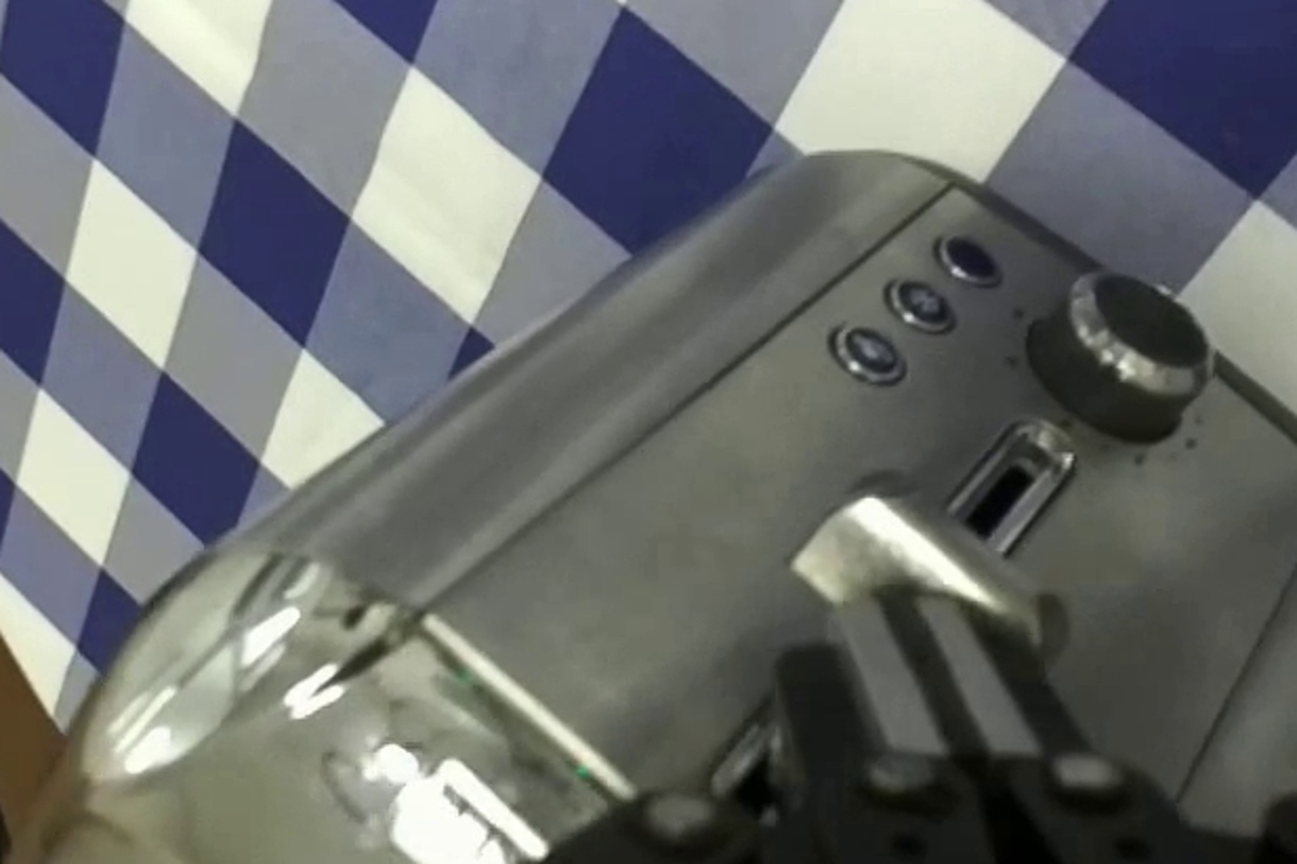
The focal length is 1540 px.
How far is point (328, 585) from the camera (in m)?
0.183
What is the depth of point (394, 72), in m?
0.364
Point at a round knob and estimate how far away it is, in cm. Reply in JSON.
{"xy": [1117, 352], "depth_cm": 23.2}
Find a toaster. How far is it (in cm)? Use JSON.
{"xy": [865, 400], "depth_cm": 22.1}
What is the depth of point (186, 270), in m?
0.432
